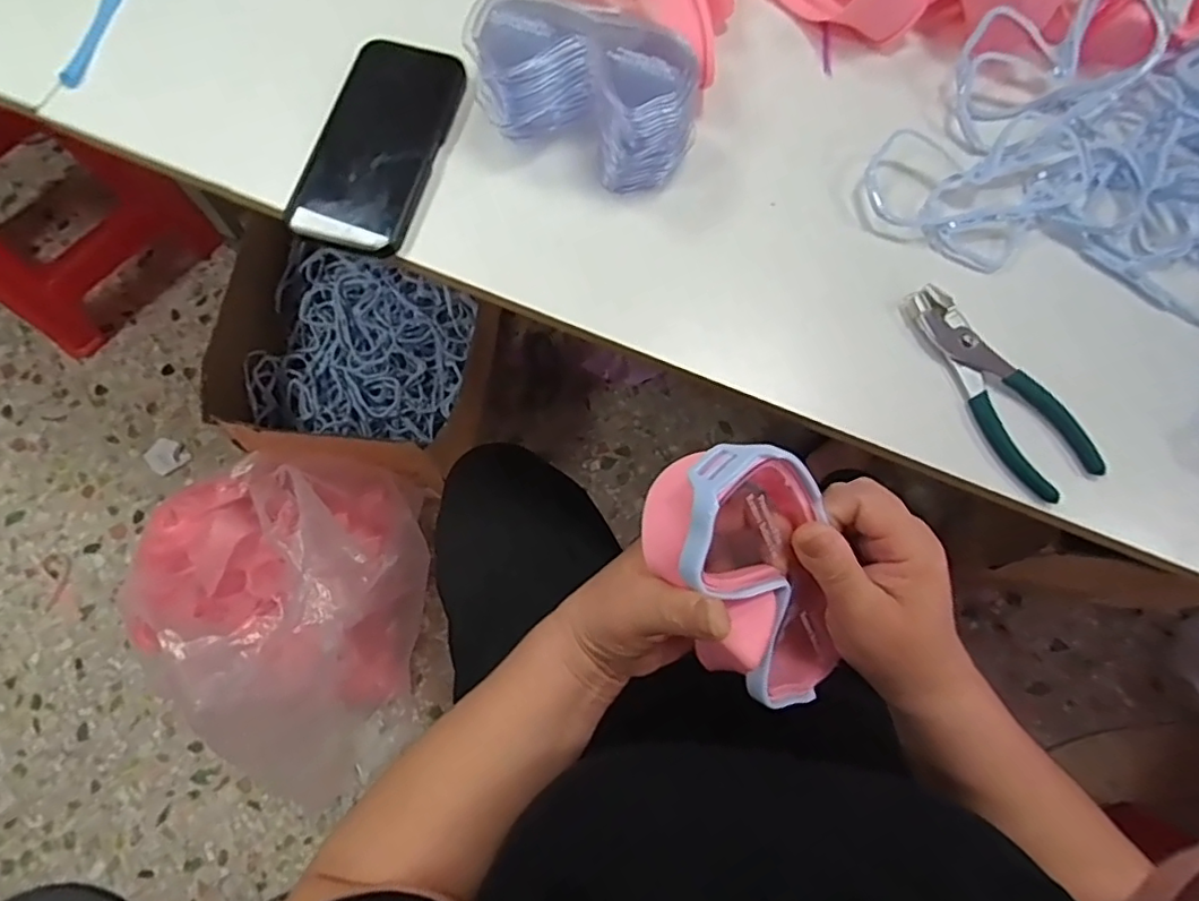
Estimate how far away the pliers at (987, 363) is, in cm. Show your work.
Edge pixels: (908, 305), (1058, 495)
Physical size parallel to the image plane ≈ 15.2 cm
Size in pixels = sqrt((1058 - 908)^2 + (495 - 305)^2) = 242 px
Focal length ≈ 660 px
Distance from the camera = focal length * physical size / size in pixels = 660 * 15.2 / 242 = 41.5 cm
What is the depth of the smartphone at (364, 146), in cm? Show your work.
Edge pixels: (420, 47), (335, 245)
Physical size parallel to the image plane ≈ 14.9 cm
Size in pixels = sqrt((420 - 335)^2 + (245 - 47)^2) = 215 px
Distance from the camera = focal length * physical size / size in pixels = 660 * 14.9 / 215 = 45.7 cm
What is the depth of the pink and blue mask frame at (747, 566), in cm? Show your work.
Edge pixels: (764, 443), (764, 705)
Physical size parallel to the image plane ≈ 13.3 cm
Size in pixels = 705 - 443 = 262 px
Distance from the camera = focal length * physical size / size in pixels = 660 * 13.3 / 262 = 33.5 cm
